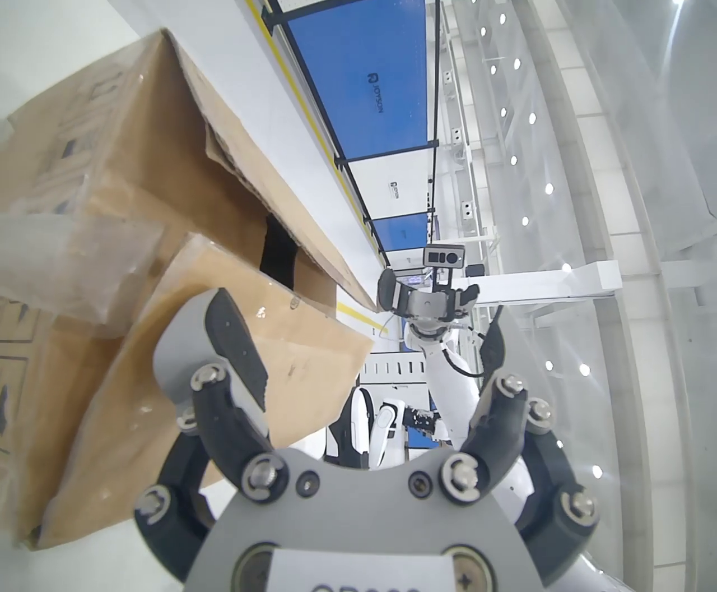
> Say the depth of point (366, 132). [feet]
The depth is 8 feet.
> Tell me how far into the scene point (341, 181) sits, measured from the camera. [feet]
10 feet from the camera.
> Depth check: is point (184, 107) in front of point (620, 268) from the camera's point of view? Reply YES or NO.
YES
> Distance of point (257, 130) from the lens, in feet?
Somewhere near 5 feet.
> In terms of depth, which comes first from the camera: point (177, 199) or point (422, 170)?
Point (177, 199) is closer to the camera.
